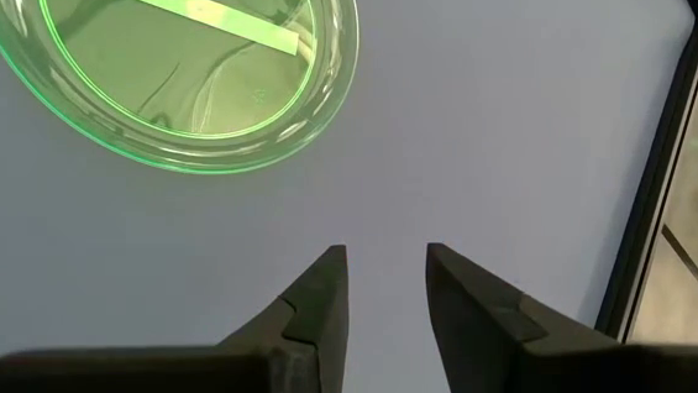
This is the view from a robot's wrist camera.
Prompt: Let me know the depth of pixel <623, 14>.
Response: 0.405 metres from the camera.

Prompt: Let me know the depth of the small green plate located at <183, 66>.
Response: 0.179 metres from the camera.

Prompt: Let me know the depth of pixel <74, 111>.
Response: 0.155 metres from the camera.

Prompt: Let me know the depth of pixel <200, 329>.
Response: 0.174 metres from the camera.

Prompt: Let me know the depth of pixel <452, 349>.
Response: 0.084 metres from the camera.

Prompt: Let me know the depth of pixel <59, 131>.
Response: 0.153 metres from the camera.

